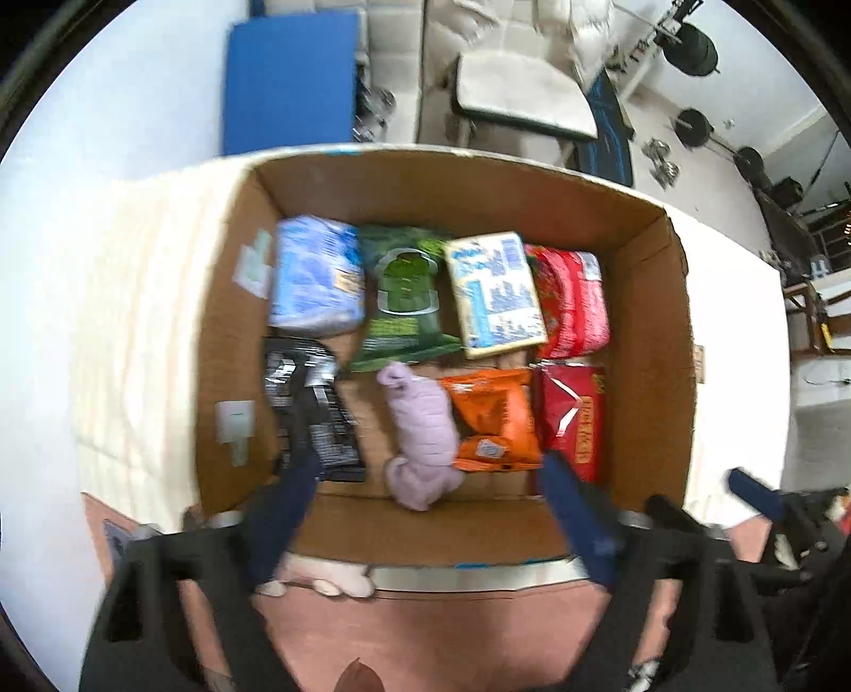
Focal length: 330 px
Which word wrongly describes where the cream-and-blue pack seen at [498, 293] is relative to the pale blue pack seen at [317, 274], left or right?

Left

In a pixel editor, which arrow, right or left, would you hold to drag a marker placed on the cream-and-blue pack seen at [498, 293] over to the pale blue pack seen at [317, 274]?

Left

